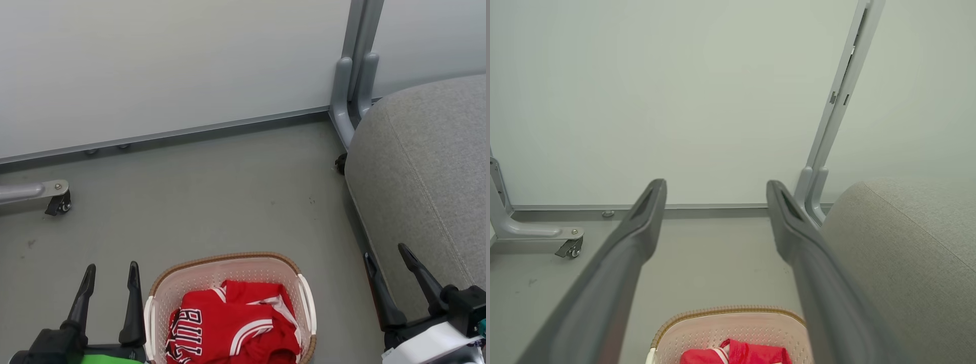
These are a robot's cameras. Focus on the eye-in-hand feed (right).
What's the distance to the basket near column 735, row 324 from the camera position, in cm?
around 46.7 cm
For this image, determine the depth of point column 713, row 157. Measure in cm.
around 75.8 cm
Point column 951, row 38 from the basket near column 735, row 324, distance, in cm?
around 101.8 cm
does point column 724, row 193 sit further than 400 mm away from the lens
yes
